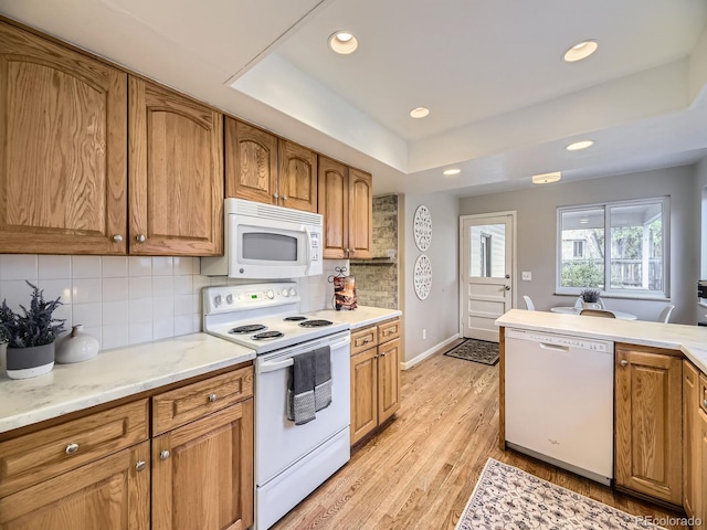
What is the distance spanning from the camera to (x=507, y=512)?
159 cm

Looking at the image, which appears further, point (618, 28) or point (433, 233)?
point (433, 233)

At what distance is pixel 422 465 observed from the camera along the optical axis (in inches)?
78.5

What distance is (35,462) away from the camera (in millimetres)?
885

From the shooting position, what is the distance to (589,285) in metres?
4.23

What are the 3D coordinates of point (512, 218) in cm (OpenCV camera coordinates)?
(259, -77, 473)

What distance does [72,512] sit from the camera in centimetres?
95

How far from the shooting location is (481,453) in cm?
211

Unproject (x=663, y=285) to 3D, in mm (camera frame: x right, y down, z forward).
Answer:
(3959, 261, 3703)

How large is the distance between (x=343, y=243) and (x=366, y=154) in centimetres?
75

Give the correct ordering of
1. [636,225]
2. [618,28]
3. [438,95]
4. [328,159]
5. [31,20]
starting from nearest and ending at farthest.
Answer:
[31,20] < [618,28] < [438,95] < [328,159] < [636,225]

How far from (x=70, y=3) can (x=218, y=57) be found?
465mm

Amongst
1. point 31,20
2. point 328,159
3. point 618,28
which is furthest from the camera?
point 328,159

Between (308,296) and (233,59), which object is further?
(308,296)

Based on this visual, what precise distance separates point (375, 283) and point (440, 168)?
174 cm

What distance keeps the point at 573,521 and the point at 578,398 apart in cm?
64

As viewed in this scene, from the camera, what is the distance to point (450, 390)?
314 cm

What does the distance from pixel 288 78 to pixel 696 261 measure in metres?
4.77

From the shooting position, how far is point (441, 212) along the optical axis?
4613 mm

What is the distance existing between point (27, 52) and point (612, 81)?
2.93 meters

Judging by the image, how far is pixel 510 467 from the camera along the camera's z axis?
1.95 meters

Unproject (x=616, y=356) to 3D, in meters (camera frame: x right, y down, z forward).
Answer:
(1.52, 0.53, 1.68)

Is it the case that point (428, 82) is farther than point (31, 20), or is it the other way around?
point (428, 82)
